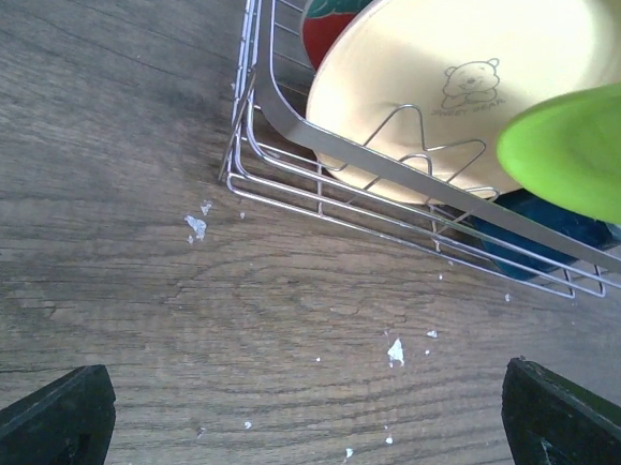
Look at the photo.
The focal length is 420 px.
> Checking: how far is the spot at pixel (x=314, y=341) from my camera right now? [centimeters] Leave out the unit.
27
